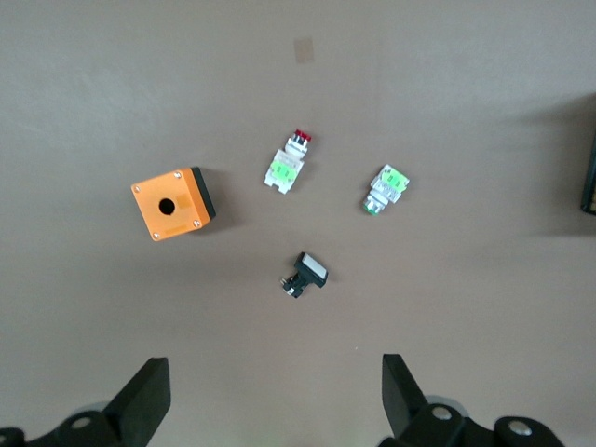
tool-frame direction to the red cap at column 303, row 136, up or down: up
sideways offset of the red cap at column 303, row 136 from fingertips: right 0.5 inches
